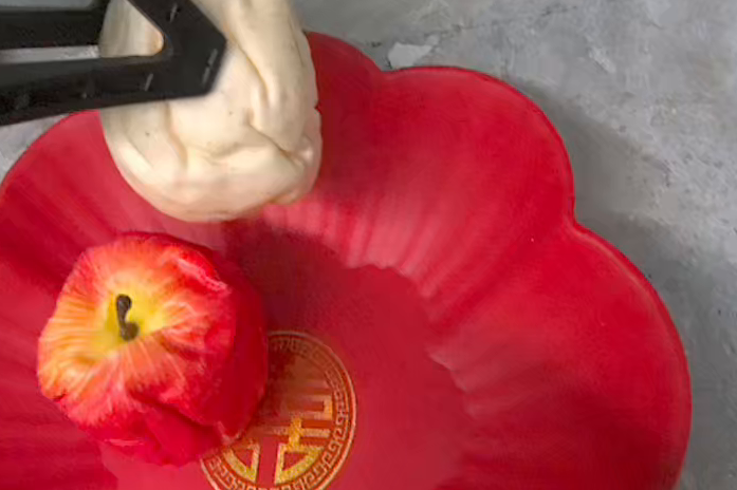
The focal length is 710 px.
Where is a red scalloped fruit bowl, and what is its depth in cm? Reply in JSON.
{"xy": [498, 318], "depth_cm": 24.2}
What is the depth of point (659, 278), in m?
0.255
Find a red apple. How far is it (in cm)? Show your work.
Location: (149, 344)
Edges: (56, 301), (261, 398)
Size in pixels = sqrt((261 - 56)^2 + (398 - 301)^2) = 227 px
Physical size ≈ 7.0 cm
Depth = focal length * physical size / size in pixels = 710 * 7.0 / 227 = 21.9 cm
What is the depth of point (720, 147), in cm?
27.9
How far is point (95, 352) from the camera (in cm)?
21.0
